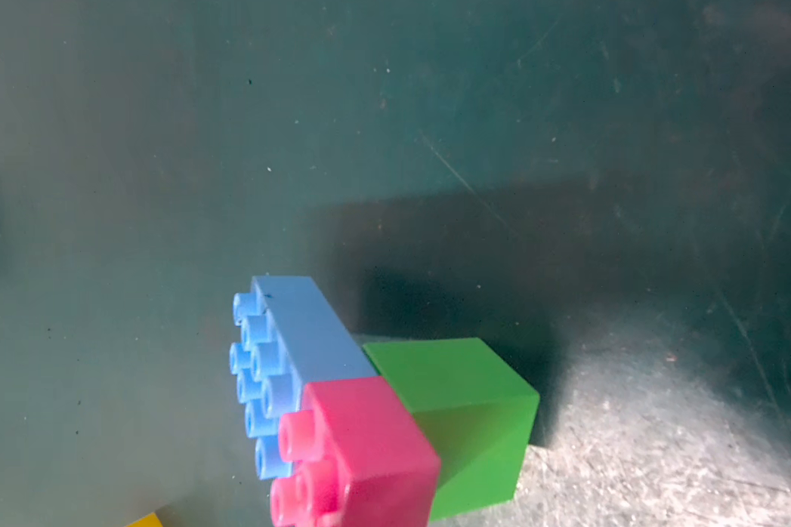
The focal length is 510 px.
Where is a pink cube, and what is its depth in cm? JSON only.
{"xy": [356, 494], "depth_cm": 8.8}
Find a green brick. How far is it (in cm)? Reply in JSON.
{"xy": [472, 403], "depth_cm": 12.5}
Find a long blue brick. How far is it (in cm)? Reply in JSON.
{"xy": [296, 346], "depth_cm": 11.9}
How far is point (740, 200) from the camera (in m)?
0.119
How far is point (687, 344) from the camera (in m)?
0.128
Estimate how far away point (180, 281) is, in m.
0.241
